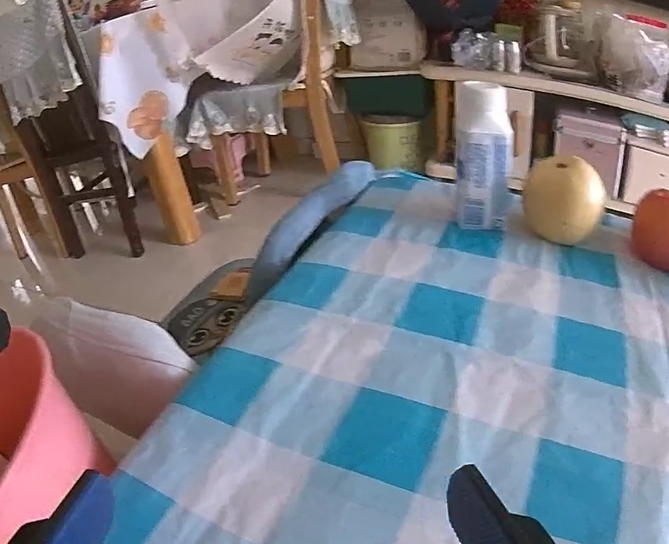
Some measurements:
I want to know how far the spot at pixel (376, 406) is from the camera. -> 9.8in.
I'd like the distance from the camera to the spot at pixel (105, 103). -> 41.0in.
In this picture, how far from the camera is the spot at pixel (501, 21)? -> 48.9in.
